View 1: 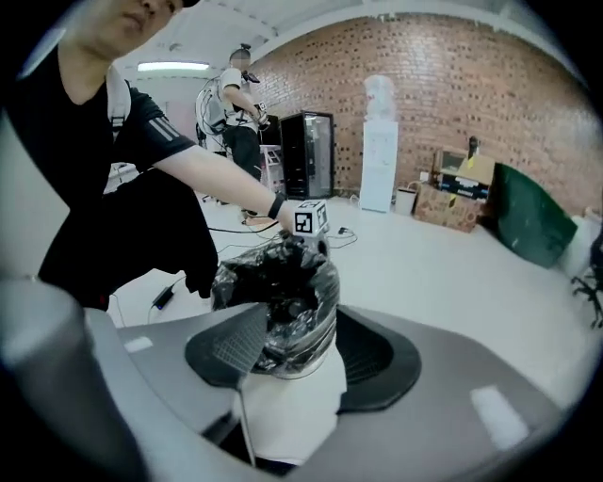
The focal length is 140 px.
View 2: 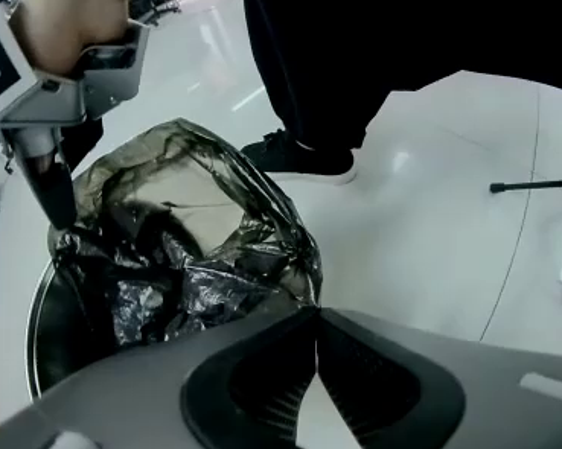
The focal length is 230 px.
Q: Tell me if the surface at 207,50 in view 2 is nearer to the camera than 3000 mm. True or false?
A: true
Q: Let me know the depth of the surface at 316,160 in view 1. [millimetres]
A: approximately 1599 mm
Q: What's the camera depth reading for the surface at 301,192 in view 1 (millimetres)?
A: approximately 1812 mm
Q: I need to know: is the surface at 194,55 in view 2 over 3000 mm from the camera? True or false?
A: false
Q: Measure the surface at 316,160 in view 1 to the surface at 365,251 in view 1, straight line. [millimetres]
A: approximately 1302 mm
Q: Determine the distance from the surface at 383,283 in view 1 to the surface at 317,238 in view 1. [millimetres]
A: approximately 445 mm
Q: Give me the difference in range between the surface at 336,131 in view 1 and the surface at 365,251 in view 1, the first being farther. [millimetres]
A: approximately 727 mm
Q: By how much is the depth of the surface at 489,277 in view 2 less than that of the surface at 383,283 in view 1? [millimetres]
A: 269 mm
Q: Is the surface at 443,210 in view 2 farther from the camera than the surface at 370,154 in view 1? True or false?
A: false
